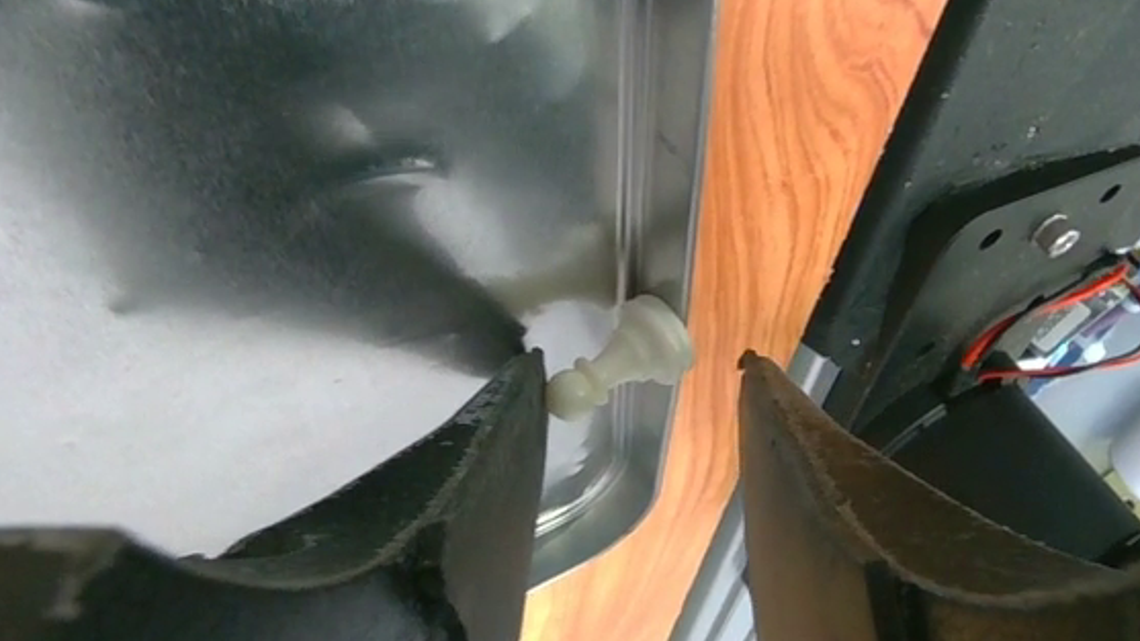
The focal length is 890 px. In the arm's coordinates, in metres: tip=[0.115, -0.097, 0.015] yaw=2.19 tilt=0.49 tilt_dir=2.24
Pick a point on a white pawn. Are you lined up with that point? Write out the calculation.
White pawn: pixel (649, 353)
Going straight down, the gripper lands at: (641, 368)
Gap right in the picture ≈ 0.002 m
Gap up in the picture ≈ 0.004 m
Picture right, in the arm's axes = (cos(yaw), sin(yaw)) = (cos(2.19), sin(2.19)) = (-0.580, 0.814)
Picture up, in the arm's axes = (-sin(yaw), cos(yaw)) = (-0.814, -0.580)
Move = gap right × picture right + gap up × picture up = 0.002 × (-0.580, 0.814) + 0.004 × (-0.814, -0.580) = (-0.004, -0.001) m
New position = tip + move = (0.115, -0.097) + (-0.004, -0.001) = (0.111, -0.098) m
Distance to move = √((-0.004)² + (-0.001)²) = 0.004 m
Lined up (within 0.02 m)? 0.004 < 0.02, so yes
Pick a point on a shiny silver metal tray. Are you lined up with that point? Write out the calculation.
Shiny silver metal tray: pixel (240, 31)
Going straight down, the gripper lands at: (641, 368)
Gap right in the picture ≈ -0.039 m
Gap up in the picture ≈ 0.074 m
Picture right, in the arm's axes = (cos(yaw), sin(yaw)) = (cos(2.19), sin(2.19)) = (-0.580, 0.814)
Picture up, in the arm's axes = (-sin(yaw), cos(yaw)) = (-0.814, -0.580)
Move = gap right × picture right + gap up × picture up = -0.039 × (-0.580, 0.814) + 0.074 × (-0.814, -0.580) = (-0.038, -0.075) m
New position = tip + move = (0.115, -0.097) + (-0.038, -0.075) = (0.077, -0.172) m
Distance to move = √((-0.038)² + (-0.075)²) = 0.084 m
Lined up (within 0.02 m)? 0.084 ≥ 0.02, so no
